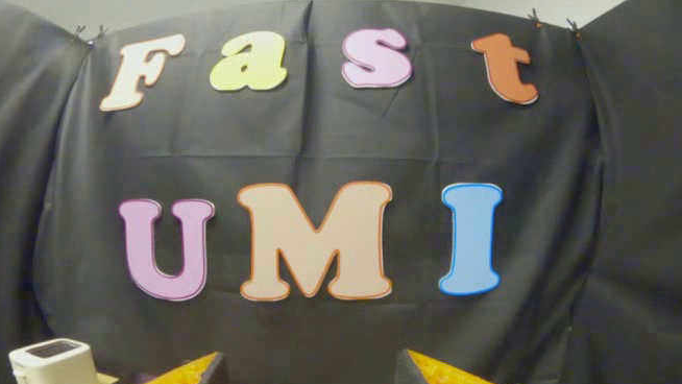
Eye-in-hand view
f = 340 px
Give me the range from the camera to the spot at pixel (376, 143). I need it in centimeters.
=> about 80.1 cm
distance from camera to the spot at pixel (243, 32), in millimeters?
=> about 900 mm
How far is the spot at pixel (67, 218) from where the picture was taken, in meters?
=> about 0.779 m
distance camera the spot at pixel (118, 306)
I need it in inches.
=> about 29.1 in
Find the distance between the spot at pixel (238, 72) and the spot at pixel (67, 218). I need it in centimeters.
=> about 71.1 cm
